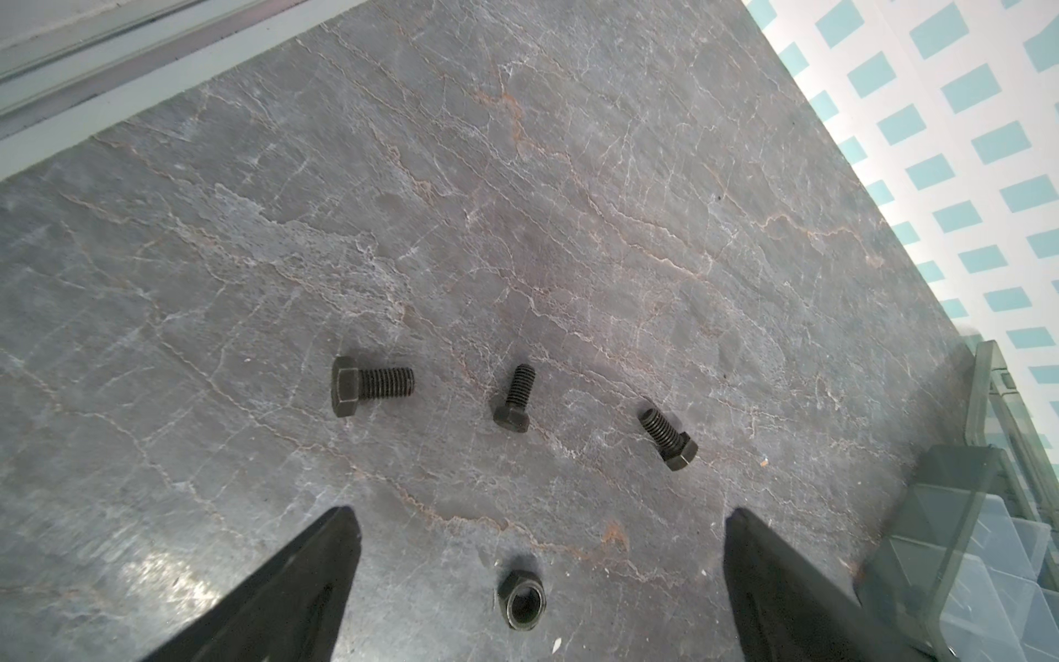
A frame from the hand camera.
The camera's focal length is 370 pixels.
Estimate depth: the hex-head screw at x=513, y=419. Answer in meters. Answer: 0.186
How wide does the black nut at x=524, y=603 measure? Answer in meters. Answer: 0.023
